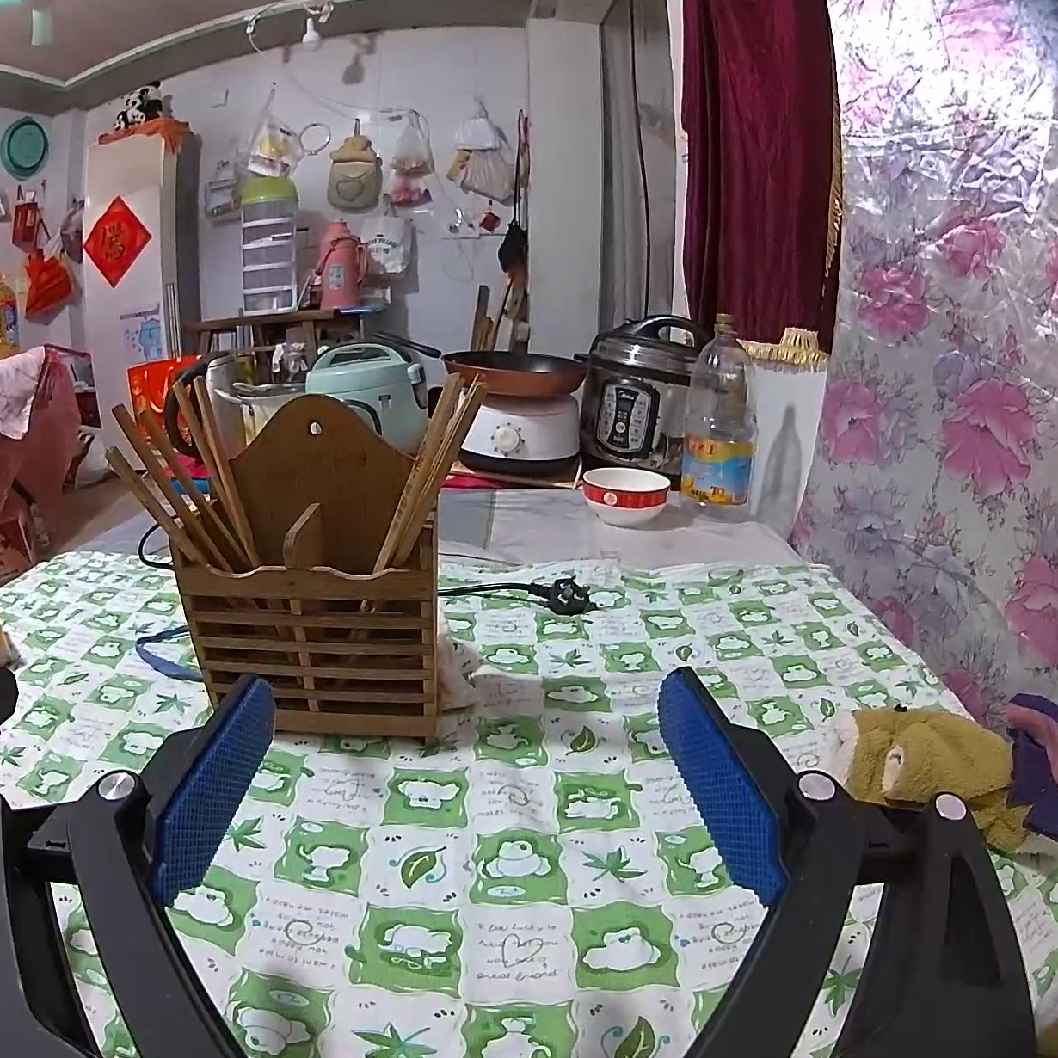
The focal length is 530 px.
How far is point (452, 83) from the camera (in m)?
1.786
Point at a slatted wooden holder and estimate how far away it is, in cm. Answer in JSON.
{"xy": [344, 648], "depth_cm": 27.6}
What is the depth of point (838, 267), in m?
0.481
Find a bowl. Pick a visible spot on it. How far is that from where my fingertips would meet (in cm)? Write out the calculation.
Where the fingertips would meet: at (470, 678), depth ≈ 12.9 cm
Bowl: at (626, 496), depth ≈ 65.2 cm
Forward = object depth − fingertip depth = 65.2 − 12.9 = 52.3 cm
Right of the fingertips ≈ 20.2 cm
Down from the fingertips ≈ -8.2 cm
Straight-line distance = √(forward² + right² + down²) = √(52.3² + 20.2² + (-8.2)²) = 56.7 cm
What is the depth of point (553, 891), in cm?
19.8
